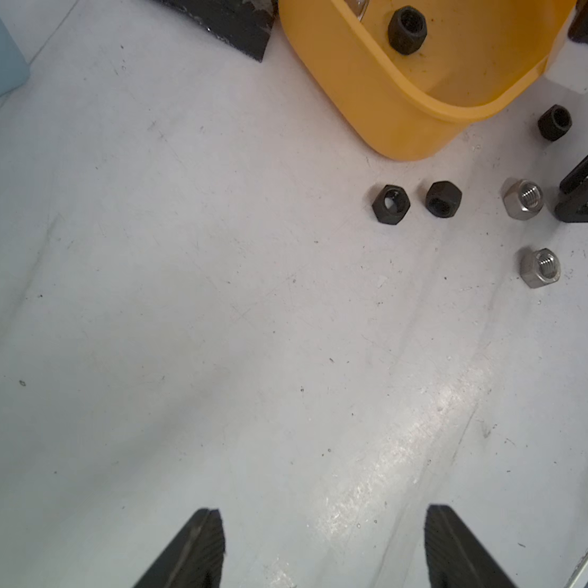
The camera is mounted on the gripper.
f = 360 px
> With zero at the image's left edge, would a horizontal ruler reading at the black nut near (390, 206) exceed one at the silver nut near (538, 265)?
No.
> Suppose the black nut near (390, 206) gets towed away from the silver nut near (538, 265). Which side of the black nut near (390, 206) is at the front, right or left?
Left.
